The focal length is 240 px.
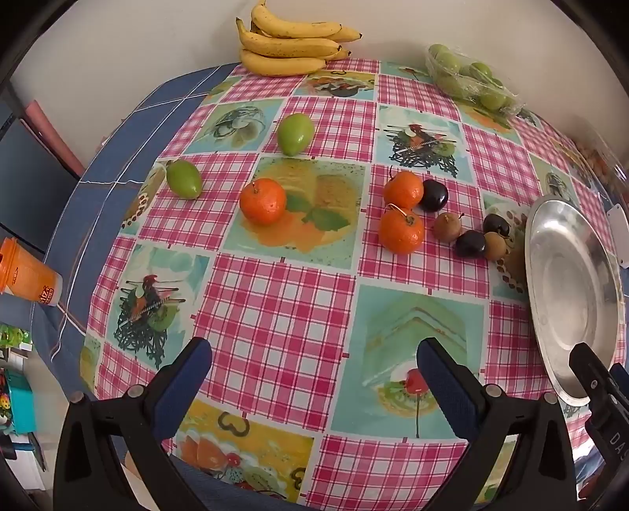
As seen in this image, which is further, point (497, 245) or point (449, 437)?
point (497, 245)

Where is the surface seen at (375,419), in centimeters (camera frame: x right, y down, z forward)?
(4.5, 10.9, 14.9)

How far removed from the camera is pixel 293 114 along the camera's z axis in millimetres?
221

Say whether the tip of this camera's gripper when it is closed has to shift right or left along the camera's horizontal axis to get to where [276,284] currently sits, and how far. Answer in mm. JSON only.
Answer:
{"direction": "left", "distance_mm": 30}

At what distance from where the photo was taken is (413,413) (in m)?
0.147

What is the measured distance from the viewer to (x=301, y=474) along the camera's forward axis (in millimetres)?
136

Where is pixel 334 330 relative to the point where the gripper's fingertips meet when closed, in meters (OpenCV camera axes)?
(0.016, 0.010, 0.046)

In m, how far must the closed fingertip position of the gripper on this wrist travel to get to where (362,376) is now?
0.064

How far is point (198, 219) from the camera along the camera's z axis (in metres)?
0.224

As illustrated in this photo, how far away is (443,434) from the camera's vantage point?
0.449 feet

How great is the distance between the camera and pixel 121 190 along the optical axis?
263 millimetres

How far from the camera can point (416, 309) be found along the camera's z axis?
176 mm

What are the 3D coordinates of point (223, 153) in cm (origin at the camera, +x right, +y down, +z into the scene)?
(-10.9, -14.2, 25.4)

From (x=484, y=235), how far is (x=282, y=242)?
183mm

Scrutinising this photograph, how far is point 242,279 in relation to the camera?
0.196 metres

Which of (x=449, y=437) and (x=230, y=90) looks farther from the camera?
(x=230, y=90)

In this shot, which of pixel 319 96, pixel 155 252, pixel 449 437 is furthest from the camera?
pixel 319 96

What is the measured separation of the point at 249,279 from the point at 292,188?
0.098 metres

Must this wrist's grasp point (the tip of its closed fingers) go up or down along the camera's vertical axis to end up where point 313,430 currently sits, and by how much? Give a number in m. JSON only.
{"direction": "down", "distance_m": 0.083}

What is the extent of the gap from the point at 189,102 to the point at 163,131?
0.293ft

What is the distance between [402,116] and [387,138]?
0.056 metres

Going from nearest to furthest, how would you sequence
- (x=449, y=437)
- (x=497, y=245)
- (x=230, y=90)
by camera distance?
(x=449, y=437), (x=497, y=245), (x=230, y=90)

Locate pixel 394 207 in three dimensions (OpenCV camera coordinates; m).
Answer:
(0.061, -0.047, 0.171)

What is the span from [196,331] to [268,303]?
6.8cm

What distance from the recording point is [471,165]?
22.2 cm

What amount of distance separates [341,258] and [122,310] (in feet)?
0.760

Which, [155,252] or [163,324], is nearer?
[163,324]
